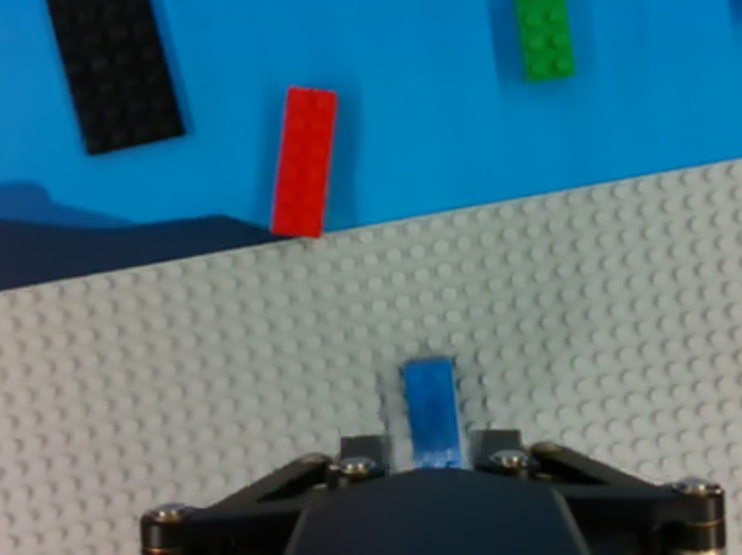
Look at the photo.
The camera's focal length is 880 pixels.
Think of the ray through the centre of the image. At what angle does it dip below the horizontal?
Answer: 82°
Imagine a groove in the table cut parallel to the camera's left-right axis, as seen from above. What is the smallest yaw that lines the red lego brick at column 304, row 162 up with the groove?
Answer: 84°
